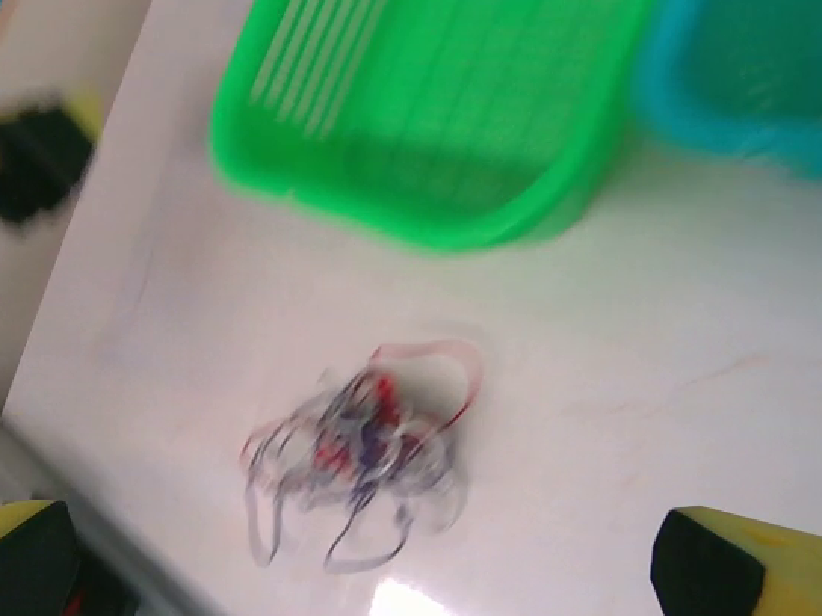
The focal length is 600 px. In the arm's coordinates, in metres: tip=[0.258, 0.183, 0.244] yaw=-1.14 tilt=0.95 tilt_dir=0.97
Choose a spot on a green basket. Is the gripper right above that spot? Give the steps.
Green basket: at (434, 94)
Going straight down, the gripper lands at: (651, 515)
Offset right in the image: about -0.098 m
Offset up in the image: about 0.272 m
Image right, in the arm's axes = (cos(yaw), sin(yaw)) = (cos(-1.14), sin(-1.14)) = (0.418, -0.909)
Image up, in the arm's axes = (-sin(yaw), cos(yaw)) = (0.909, 0.418)
Move = offset right * image right + offset up * image up = -0.098 * (0.418, -0.909) + 0.272 * (0.909, 0.418) = (0.206, 0.203) m
Goal = tip + move = (0.258, 0.183) + (0.206, 0.203) = (0.464, 0.386) m
Distance to move = sqrt(0.206^2 + 0.203^2) = 0.289 m
Lined up (within 0.02 m)? 0.289 >= 0.02, so no
